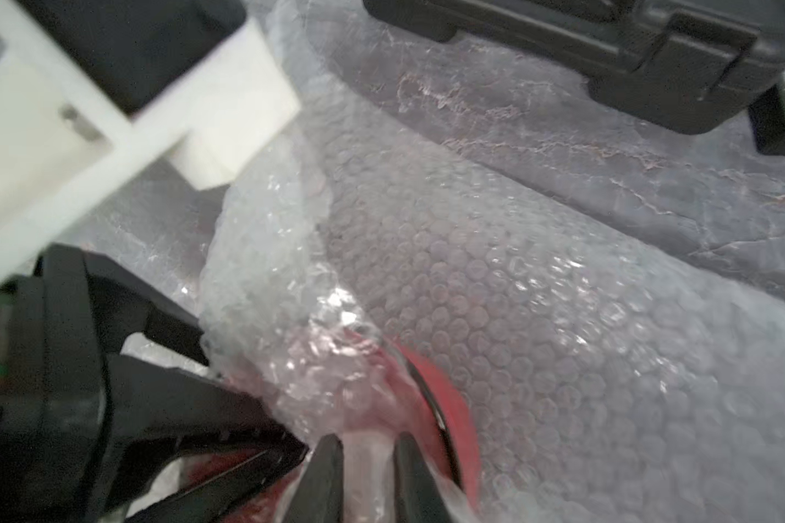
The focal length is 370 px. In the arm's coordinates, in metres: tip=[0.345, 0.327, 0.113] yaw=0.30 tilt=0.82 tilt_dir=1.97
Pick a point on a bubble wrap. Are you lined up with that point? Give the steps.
Bubble wrap: at (530, 313)
Where the gripper would land, going straight down: (392, 433)
Offset right in the picture ≈ 0.077 m
Offset up in the picture ≈ 0.058 m
Picture right, in the arm's axes = (cos(yaw), sin(yaw)) = (cos(0.30), sin(0.30)) = (0.955, 0.296)
Picture up, in the arm's axes = (-sin(yaw), cos(yaw)) = (-0.296, 0.955)
Move = offset right * picture right + offset up * picture up = 0.077 * (0.955, 0.296) + 0.058 * (-0.296, 0.955) = (0.056, 0.078) m
Goal = tip + move = (0.345, 0.327) + (0.056, 0.078) = (0.401, 0.405) m
Distance to move = sqrt(0.056^2 + 0.078^2) = 0.096 m
Lined up (within 0.02 m)? 0.096 >= 0.02, so no
